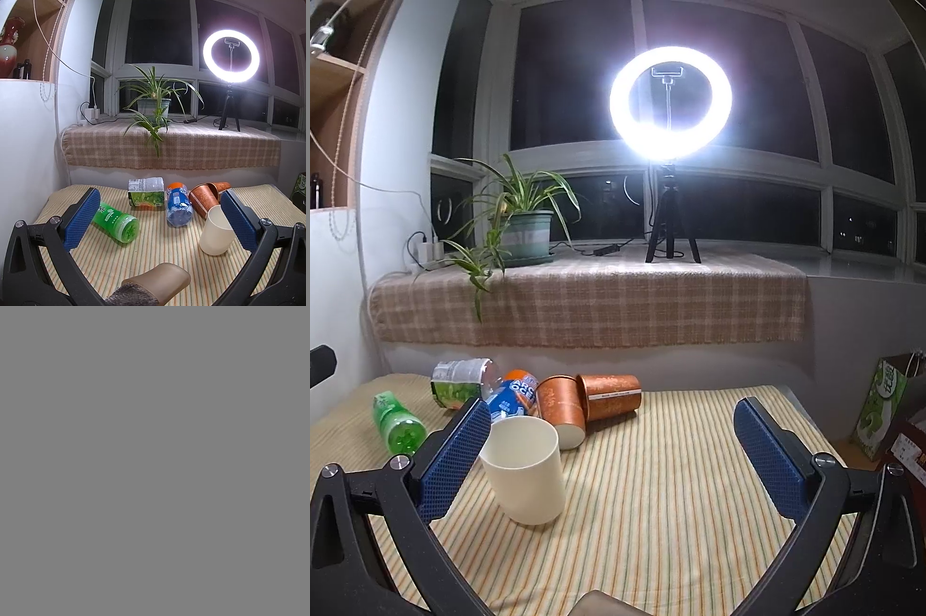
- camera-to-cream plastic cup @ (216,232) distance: 21.0 centimetres
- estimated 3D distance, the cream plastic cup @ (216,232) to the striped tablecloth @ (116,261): 20.1 centimetres
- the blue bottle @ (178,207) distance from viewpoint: 31.1 centimetres
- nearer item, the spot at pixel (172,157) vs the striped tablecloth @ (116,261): The striped tablecloth @ (116,261)
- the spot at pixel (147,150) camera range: 49.0 centimetres
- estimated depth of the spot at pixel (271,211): 31.7 centimetres
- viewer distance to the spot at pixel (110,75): 105.5 centimetres
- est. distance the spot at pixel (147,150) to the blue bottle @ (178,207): 23.6 centimetres
